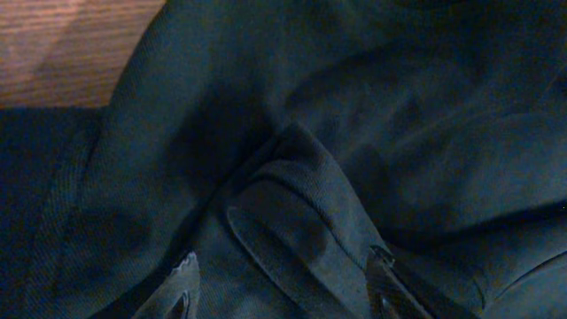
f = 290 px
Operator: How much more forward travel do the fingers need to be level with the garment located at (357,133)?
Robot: Roughly 7.3 cm
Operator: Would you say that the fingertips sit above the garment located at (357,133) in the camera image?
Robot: No
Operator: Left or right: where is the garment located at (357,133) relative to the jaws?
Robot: Right
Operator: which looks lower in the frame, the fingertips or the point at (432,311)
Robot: The point at (432,311)
